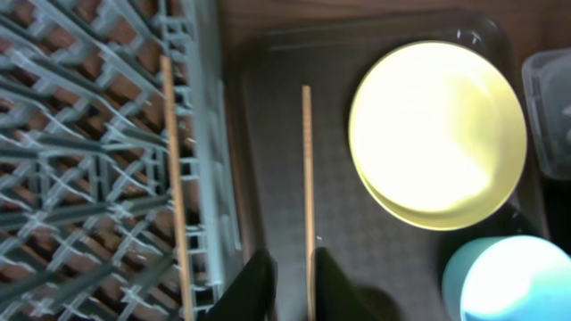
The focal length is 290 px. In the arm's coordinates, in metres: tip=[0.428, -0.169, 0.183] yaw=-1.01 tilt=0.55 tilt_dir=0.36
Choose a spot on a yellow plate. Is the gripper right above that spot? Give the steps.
Yellow plate: pixel (439, 141)
Spot straight below the gripper: (263, 211)
Gap right in the picture ≈ 0.181 m
Gap up in the picture ≈ 0.072 m
Picture right, in the arm's axes = (cos(yaw), sin(yaw)) = (cos(-1.01), sin(-1.01)) = (0.532, -0.847)
Picture up, in the arm's axes = (-sin(yaw), cos(yaw)) = (0.847, 0.532)
Move = gap right × picture right + gap up × picture up = 0.181 × (0.532, -0.847) + 0.072 × (0.847, 0.532) = (0.157, -0.115) m
New position = tip + move = (0.428, -0.169) + (0.157, -0.115) = (0.585, -0.284) m
Distance to move = √(0.157² + (-0.115)²) = 0.195 m
Lined up (within 0.02 m)? 0.195 ≥ 0.02, so no
